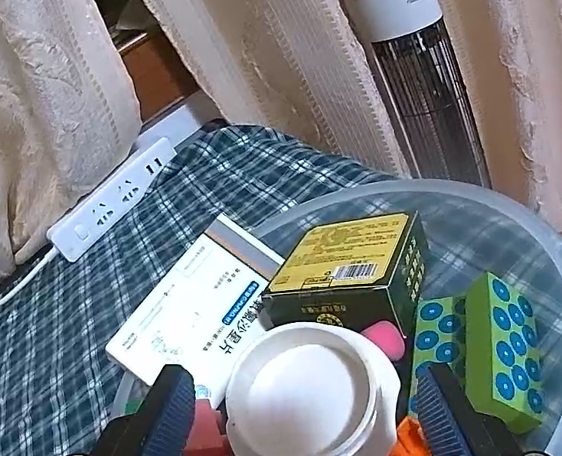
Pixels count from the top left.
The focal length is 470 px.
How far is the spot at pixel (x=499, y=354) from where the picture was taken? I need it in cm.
15.0 cm

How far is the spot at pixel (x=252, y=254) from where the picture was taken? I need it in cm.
26.1 cm

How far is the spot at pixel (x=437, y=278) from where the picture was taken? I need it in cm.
23.4 cm

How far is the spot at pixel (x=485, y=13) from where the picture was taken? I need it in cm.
68.2 cm

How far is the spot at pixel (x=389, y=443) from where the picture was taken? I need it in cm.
14.5 cm

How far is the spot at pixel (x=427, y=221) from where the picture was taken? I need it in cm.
25.7 cm

